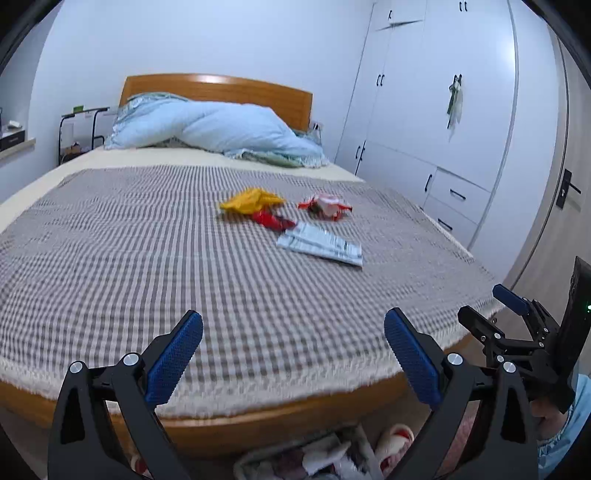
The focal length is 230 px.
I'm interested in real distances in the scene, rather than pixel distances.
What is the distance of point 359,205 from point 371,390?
64.5 centimetres

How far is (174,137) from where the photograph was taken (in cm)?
118.9

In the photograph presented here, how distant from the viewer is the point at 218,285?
0.29 meters

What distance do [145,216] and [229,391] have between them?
386mm

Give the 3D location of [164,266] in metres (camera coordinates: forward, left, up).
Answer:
(0.290, 0.183, -0.027)

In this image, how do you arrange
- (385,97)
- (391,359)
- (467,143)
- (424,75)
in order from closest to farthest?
(391,359), (467,143), (424,75), (385,97)

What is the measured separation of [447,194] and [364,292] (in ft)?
3.96

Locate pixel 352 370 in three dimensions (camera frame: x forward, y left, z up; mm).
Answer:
(226, -68, -139)

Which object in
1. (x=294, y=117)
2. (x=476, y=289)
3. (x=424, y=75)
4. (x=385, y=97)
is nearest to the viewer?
(x=476, y=289)

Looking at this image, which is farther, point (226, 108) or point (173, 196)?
point (226, 108)

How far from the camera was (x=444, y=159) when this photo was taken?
1.11 meters

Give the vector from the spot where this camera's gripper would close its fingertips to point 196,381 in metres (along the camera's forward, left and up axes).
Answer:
(0.043, 0.090, -0.092)

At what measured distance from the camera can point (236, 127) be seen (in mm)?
1083

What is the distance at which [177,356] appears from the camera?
0.08 m

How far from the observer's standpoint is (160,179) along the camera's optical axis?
0.62 metres

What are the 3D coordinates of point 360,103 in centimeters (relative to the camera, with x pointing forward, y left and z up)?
(183.4, -67.3, 142.3)

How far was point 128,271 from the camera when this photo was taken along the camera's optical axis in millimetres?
258

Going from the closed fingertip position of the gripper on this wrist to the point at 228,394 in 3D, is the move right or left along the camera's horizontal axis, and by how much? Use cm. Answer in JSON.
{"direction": "left", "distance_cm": 6.0}

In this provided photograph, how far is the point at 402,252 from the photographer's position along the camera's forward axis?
1.746 feet

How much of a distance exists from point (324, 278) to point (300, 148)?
3.344 feet

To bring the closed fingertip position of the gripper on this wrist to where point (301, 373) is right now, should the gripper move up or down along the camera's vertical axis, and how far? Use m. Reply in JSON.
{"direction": "down", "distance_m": 0.095}

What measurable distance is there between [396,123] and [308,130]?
0.86 meters

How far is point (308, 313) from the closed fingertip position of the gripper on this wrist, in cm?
16.2

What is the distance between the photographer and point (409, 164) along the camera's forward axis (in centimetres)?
139.5

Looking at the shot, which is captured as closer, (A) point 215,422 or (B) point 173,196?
(A) point 215,422

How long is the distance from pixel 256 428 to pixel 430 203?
4.939 feet
